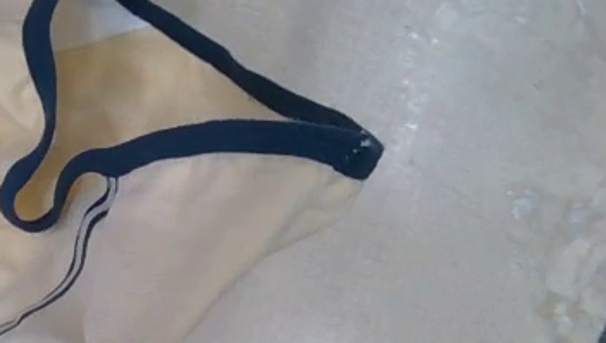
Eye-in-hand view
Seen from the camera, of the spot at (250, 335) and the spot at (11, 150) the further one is the spot at (250, 335).
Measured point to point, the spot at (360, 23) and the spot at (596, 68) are 9.8 centimeters apart.
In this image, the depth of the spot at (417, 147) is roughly 31.6 centimeters.
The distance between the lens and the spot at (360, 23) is 30.8 centimeters.
